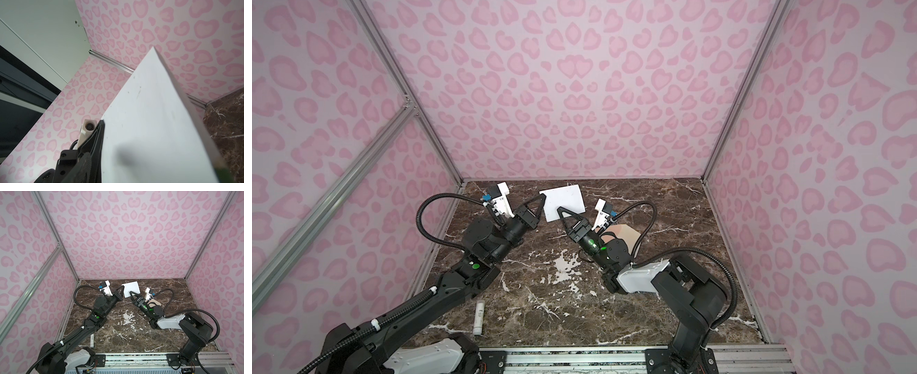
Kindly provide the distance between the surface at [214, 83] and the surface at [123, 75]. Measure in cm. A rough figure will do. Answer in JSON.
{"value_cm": 55}
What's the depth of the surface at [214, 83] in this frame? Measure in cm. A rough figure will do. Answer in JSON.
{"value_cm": 52}
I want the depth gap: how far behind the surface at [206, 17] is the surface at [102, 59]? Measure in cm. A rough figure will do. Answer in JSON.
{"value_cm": 54}
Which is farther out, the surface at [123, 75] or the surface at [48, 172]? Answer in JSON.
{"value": "surface at [123, 75]"}
